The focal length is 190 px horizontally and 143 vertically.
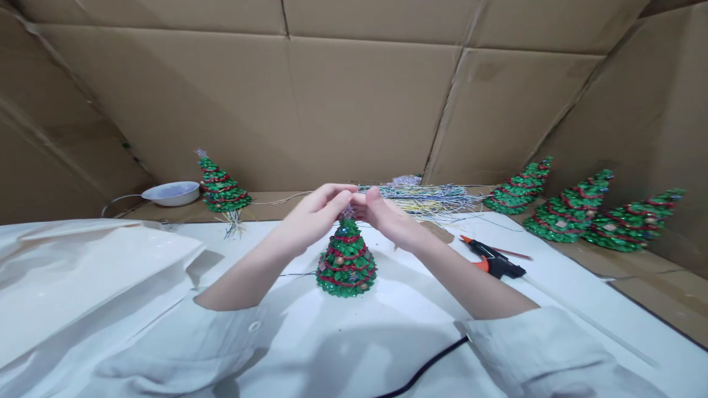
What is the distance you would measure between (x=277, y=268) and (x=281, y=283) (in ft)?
0.57

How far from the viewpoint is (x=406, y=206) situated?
0.49 m

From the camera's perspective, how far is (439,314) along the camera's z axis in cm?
26.0

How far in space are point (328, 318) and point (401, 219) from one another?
223mm

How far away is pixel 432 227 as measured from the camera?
43.7cm

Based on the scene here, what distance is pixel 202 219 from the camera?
1.551 ft

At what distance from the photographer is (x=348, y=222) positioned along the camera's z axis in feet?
0.76

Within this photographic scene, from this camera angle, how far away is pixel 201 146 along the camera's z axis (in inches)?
22.61

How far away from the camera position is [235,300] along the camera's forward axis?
6.73 inches

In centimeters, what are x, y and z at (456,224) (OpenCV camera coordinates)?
(25.3, 8.5, 45.2)

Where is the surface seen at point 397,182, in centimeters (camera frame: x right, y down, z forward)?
(15.2, -7.6, 66.3)

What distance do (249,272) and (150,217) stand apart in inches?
20.99

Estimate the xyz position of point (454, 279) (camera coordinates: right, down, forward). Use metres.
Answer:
(0.108, 0.115, 0.196)

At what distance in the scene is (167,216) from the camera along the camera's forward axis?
1.618 feet

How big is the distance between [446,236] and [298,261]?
31.3cm

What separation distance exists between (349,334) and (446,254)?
0.642 ft

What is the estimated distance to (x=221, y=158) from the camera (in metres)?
0.58

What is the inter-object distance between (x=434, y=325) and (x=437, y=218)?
29.2cm
